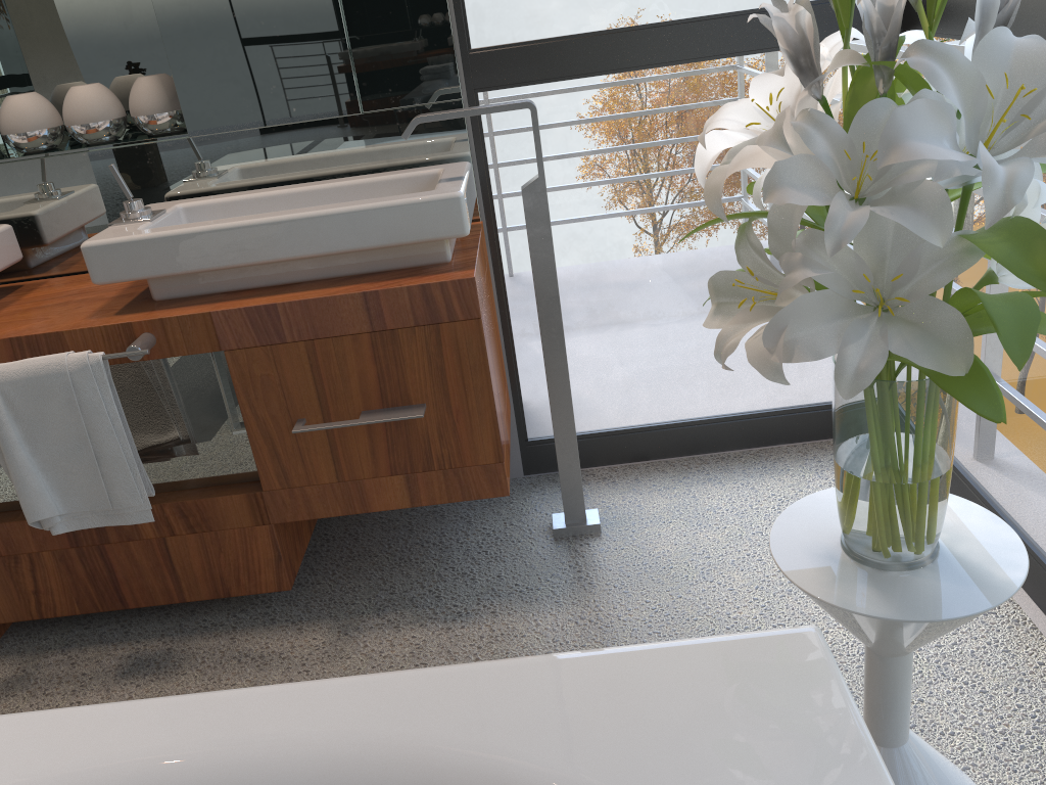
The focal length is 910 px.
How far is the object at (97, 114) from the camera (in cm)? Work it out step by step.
Edge pixels: (62, 113), (125, 113)
True span ≈ 14.9 cm
Span in pixels = 125 − 62 = 63 px
Distance = focal length × true span ÷ span in pixels = 910 × 14.9 ÷ 63 = 215.2 cm
